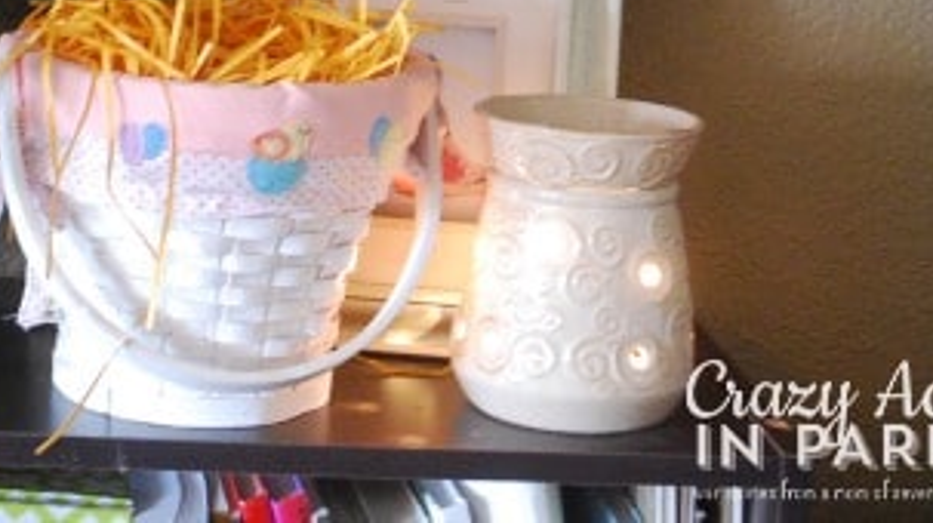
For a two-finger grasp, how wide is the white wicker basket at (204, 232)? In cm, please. Maybe 17.6 cm.
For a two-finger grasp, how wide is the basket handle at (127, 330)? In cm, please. Maybe 16.8 cm.
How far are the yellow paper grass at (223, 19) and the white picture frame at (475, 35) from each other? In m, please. Looks like 0.188 m.
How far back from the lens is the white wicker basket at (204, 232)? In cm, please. Roughly 140.0 cm.
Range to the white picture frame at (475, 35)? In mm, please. The white picture frame at (475, 35) sits about 1598 mm away.
